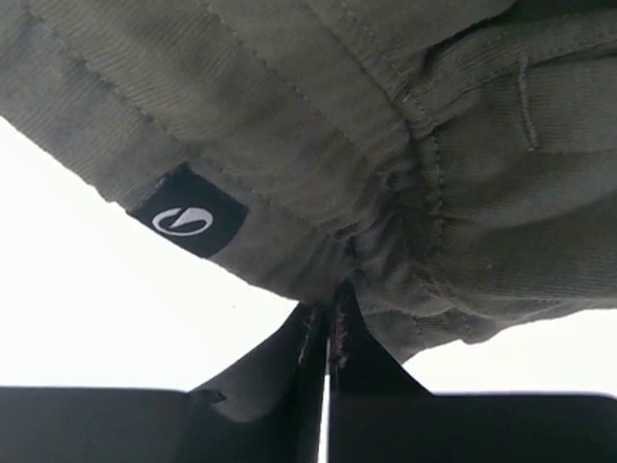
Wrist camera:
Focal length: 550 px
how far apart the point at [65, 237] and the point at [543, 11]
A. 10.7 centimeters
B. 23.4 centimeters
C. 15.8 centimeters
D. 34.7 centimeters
C.

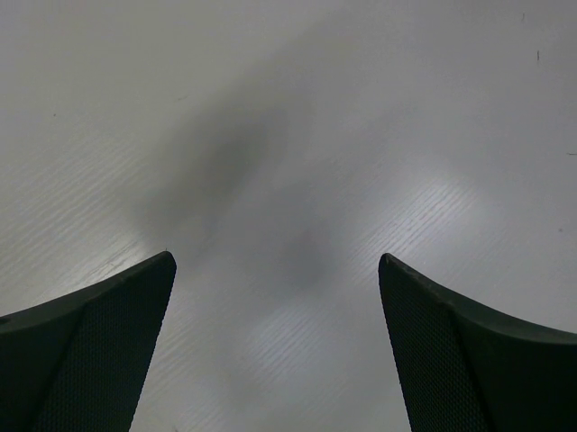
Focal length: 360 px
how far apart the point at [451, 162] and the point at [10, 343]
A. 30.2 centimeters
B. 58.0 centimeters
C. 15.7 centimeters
A.

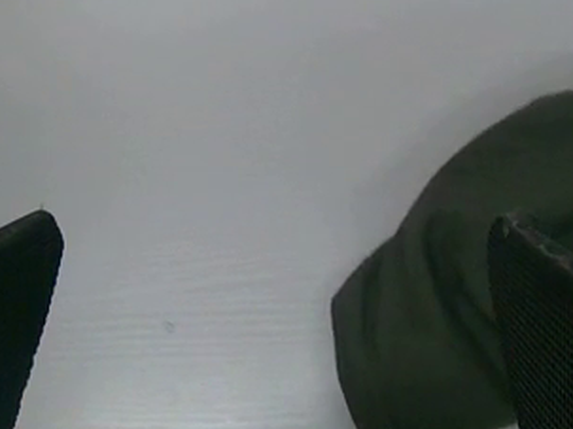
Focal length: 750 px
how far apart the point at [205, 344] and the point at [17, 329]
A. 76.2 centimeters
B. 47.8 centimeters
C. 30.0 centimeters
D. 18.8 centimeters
C.

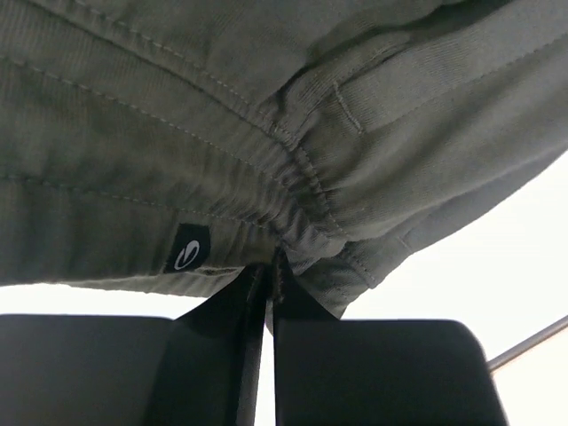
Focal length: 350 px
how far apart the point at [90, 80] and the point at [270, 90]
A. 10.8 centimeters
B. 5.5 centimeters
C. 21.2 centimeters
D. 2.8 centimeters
B.

